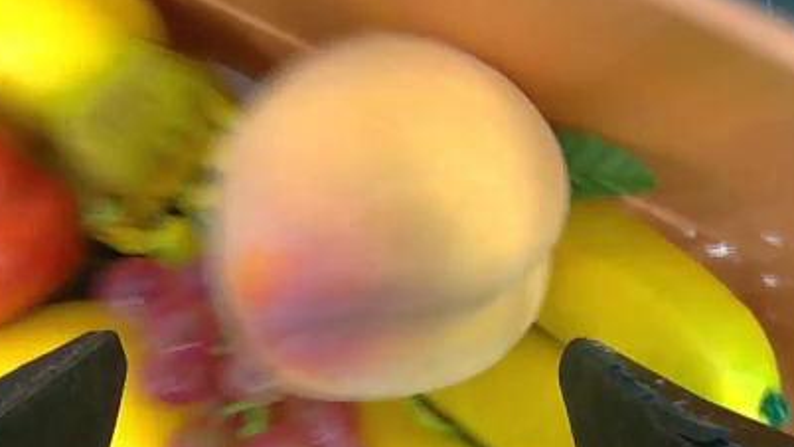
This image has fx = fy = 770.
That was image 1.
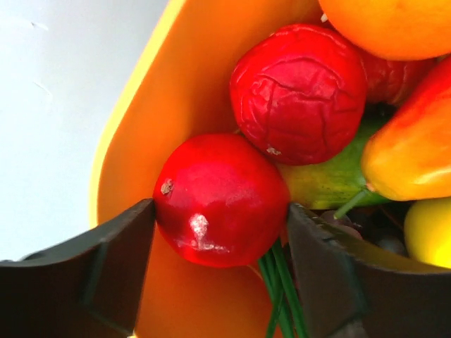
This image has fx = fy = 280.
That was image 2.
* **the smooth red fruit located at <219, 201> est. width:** 68 mm.
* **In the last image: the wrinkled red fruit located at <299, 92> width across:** 59 mm.
